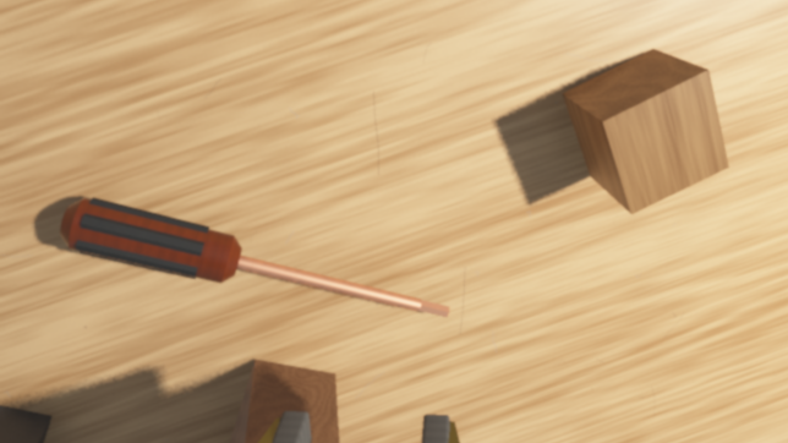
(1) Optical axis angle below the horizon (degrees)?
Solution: 64
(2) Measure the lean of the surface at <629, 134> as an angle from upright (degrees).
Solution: 90
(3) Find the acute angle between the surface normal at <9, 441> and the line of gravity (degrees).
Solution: 90
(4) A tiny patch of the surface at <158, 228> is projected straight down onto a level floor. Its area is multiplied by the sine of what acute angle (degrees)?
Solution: 21
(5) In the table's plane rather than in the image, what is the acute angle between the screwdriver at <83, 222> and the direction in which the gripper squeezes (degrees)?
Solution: 22
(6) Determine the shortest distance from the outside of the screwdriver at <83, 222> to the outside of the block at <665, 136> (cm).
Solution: 6.0
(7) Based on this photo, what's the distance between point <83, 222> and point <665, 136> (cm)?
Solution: 15.1
